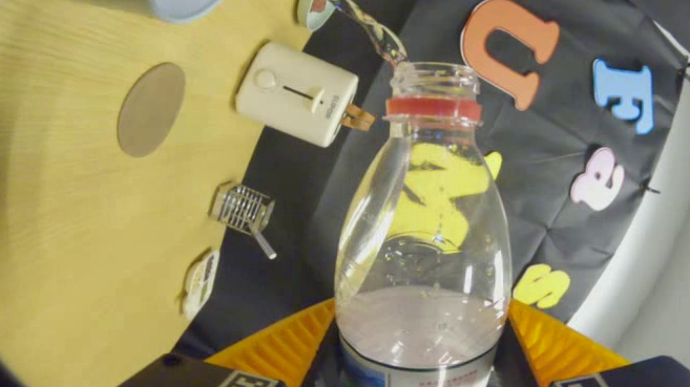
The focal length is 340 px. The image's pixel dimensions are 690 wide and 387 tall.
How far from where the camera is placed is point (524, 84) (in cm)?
83.5

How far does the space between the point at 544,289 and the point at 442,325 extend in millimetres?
1307

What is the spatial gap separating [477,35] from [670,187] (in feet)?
4.36

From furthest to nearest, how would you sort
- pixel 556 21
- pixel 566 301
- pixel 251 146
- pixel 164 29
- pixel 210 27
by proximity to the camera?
pixel 566 301 → pixel 556 21 → pixel 251 146 → pixel 210 27 → pixel 164 29

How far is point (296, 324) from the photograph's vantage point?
119 millimetres

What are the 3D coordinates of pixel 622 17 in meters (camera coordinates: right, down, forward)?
(0.899, -0.680, 0.722)

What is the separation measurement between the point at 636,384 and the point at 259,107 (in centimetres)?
47.2

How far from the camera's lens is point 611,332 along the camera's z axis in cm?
136.5

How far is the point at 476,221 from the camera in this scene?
94 mm

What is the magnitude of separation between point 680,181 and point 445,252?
6.225 ft

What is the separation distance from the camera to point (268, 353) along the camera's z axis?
9.9 cm

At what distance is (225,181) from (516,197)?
821 mm

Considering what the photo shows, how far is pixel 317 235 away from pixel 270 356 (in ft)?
2.75

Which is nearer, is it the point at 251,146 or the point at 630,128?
the point at 251,146

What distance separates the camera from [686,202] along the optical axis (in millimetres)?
1165

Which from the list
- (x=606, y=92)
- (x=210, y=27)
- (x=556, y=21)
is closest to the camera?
(x=210, y=27)

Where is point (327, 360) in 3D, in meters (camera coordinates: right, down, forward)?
(-0.009, 0.063, 0.102)

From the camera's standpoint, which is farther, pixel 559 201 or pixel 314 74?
pixel 559 201

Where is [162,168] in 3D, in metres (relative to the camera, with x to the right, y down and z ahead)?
(-0.215, -0.028, 0.361)

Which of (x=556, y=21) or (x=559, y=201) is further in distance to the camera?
(x=559, y=201)

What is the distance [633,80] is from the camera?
2.762ft

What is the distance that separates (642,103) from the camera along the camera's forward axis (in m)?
0.87

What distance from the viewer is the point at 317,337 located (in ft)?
0.36
